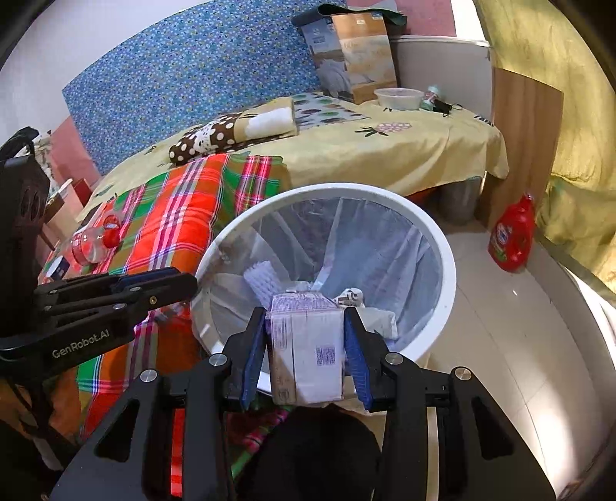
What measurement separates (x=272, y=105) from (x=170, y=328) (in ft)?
2.656

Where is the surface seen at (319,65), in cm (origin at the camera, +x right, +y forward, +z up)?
(10.2, 101.8, 106.7)

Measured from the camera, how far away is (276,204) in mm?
286

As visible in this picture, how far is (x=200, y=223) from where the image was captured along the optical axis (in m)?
0.295

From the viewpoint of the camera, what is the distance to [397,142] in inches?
21.90

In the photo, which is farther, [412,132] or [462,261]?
[462,261]

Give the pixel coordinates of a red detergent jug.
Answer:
(512, 235)

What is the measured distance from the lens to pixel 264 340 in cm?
10.4

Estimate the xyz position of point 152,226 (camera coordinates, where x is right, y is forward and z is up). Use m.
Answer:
(-0.220, 0.301, 0.044)

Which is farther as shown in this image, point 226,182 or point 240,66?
point 240,66

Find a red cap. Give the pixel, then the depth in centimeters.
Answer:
[111, 239], 27.6 centimeters

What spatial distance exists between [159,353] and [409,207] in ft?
0.895

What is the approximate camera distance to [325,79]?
106.6cm

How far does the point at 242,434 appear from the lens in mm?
167

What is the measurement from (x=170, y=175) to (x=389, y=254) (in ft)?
1.485

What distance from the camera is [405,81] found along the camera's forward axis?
2.984 feet

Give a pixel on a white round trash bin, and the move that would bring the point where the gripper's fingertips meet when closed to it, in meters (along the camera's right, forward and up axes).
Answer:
(443,247), offset (0.123, 0.052, 0.044)

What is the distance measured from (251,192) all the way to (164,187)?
0.611ft

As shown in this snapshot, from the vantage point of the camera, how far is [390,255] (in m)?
0.270

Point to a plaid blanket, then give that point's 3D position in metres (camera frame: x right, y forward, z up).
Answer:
[173, 216], at (-0.180, 0.298, 0.056)
